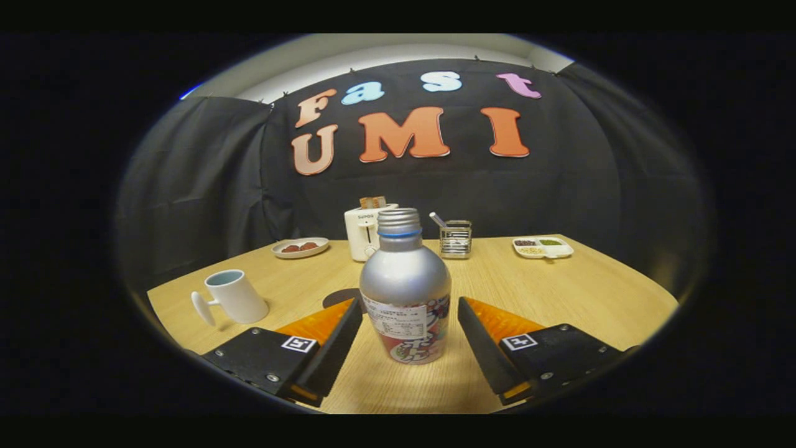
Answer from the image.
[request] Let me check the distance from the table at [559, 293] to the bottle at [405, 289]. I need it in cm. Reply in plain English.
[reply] As the crow flies, the table at [559, 293] to the bottle at [405, 289] is 32.4 cm.
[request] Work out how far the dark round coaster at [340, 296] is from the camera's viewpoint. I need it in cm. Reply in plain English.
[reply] The dark round coaster at [340, 296] appears at a camera distance of 36.1 cm.
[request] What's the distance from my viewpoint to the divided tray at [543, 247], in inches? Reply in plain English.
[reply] Seen from the camera, the divided tray at [543, 247] lies at a depth of 18.5 in.
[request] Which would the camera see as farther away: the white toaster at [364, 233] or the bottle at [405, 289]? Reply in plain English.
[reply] Seen from the camera, of the white toaster at [364, 233] and the bottle at [405, 289] the further one is the white toaster.
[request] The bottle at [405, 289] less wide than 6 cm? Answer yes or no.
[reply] no
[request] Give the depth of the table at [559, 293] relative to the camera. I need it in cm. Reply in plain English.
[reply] The distance from the camera to the table at [559, 293] is 27.5 cm.
